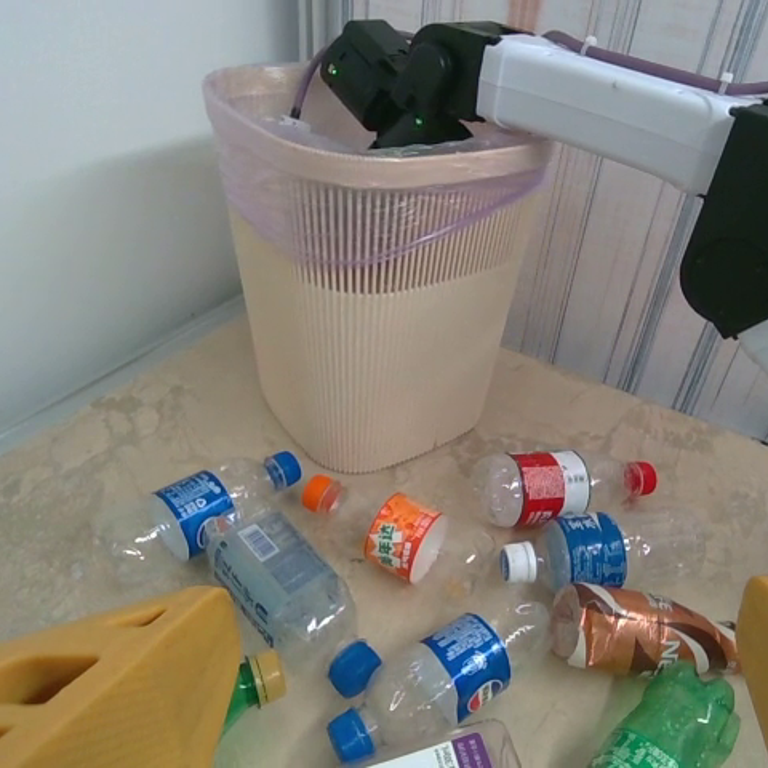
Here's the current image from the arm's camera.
Relative to my gripper, is the red-labelled bottle on the left or the right?
Answer:
Right
Should you shift left or right to be lined up with the loose orange cap?
Answer:
Left
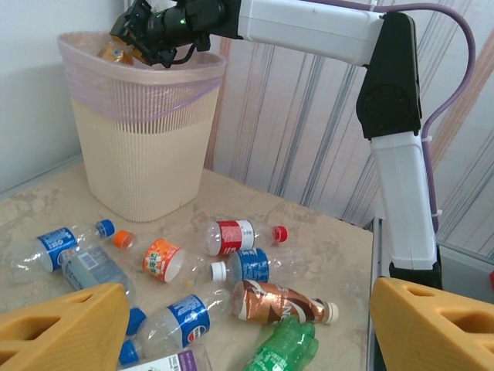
Relative to my gripper, is the plastic bottles at (x=232, y=234) on the left or the right?
Answer:
Left
Should you shift left or right to be lined up with the copper bottle at (x=274, y=304)?
Answer:
Right
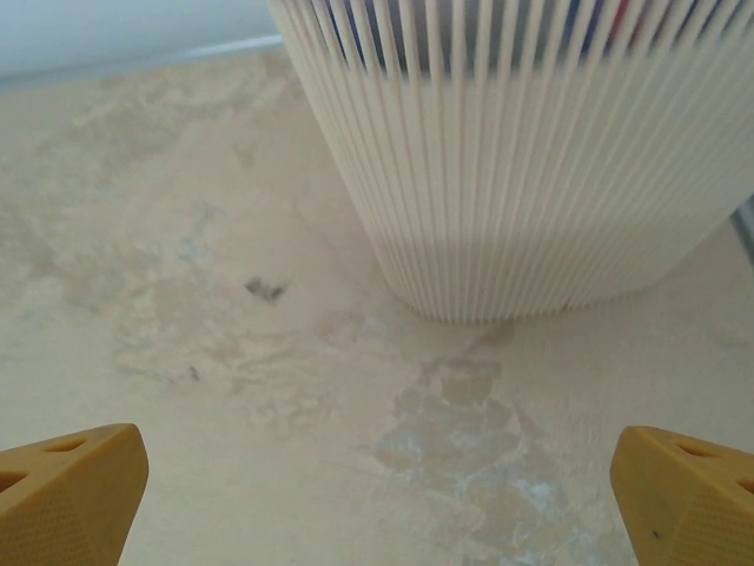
Relative to my gripper, is the bin at (x=530, y=153) on the left or the right?
Answer:
Right
